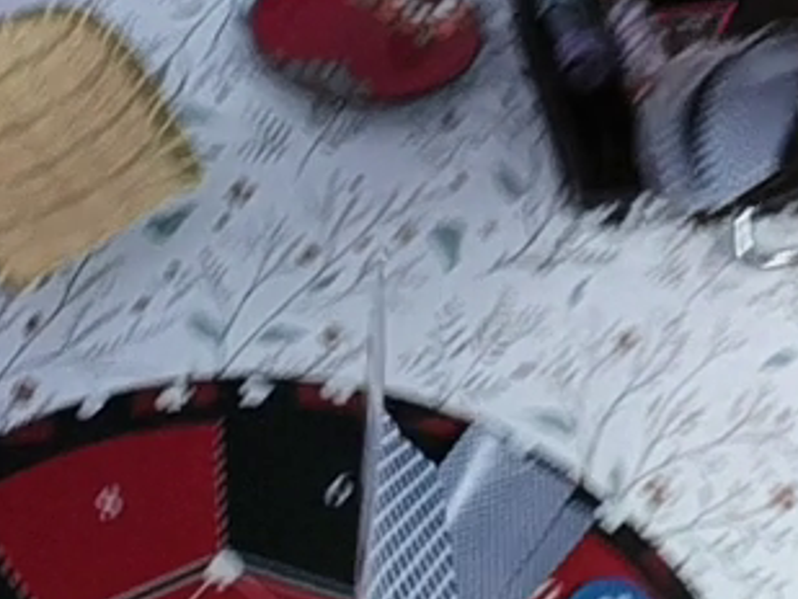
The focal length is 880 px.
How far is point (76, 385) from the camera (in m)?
0.44
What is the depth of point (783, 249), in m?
0.50
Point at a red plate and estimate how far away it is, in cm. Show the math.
Location: (375, 32)
Opposite edges: (254, 29), (479, 29)
Size in pixels = 479 - 254 = 225 px
True size ≈ 15.3 cm
Depth = focal length · true size / size in pixels = 880 · 15.3 / 225 = 59.8 cm
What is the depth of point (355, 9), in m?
0.61
